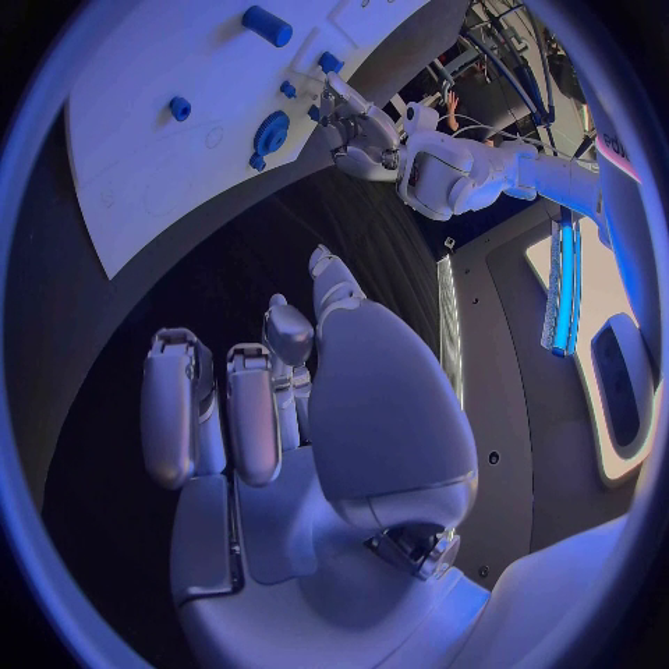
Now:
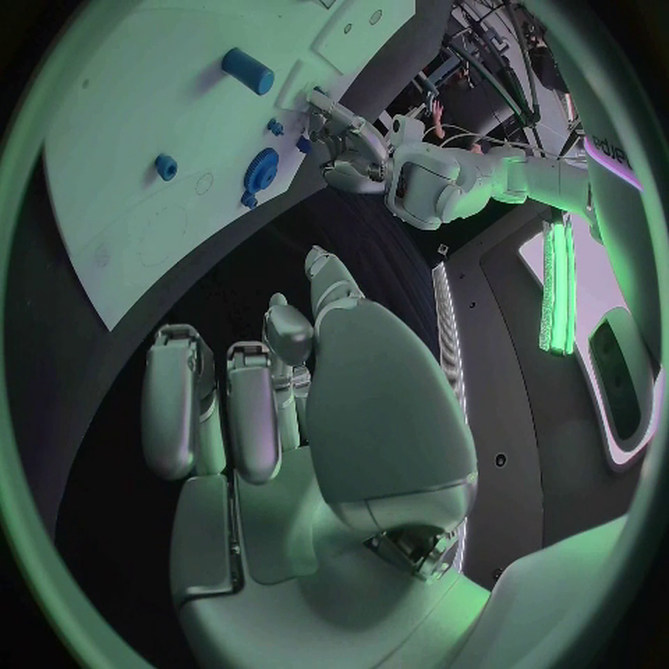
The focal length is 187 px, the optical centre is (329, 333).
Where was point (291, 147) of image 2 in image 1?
[303, 113]
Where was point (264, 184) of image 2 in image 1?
[273, 147]
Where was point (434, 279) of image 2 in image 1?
[438, 272]
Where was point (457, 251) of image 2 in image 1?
[464, 246]
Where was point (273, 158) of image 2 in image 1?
[284, 121]
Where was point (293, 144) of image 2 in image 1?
[305, 110]
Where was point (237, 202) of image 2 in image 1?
[246, 163]
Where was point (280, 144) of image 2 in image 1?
[292, 108]
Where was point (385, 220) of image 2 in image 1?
[393, 208]
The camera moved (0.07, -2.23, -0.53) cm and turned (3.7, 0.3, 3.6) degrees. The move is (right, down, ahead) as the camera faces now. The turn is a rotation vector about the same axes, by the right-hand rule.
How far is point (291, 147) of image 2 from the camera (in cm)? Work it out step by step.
Match in image 1: (303, 113)
Lens distortion: too large to triangulate
Depth by eye ≈ 24.8 cm
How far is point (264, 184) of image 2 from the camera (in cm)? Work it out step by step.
Match in image 1: (273, 147)
Lens distortion: too large to triangulate
Depth by eye ≈ 22.9 cm
